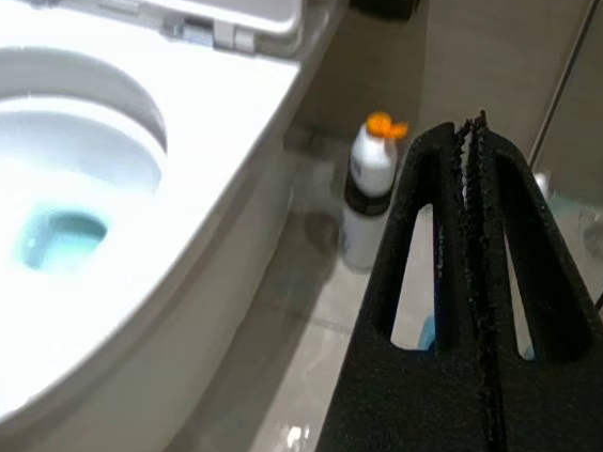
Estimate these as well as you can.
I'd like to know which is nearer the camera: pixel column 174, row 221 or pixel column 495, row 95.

pixel column 174, row 221

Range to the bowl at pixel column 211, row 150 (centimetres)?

62.3cm

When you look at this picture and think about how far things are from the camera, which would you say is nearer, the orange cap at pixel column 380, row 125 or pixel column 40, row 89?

pixel column 40, row 89

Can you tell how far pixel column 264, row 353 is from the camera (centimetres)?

95.9cm

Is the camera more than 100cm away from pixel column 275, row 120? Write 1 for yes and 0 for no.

0

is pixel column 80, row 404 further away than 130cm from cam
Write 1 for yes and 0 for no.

0

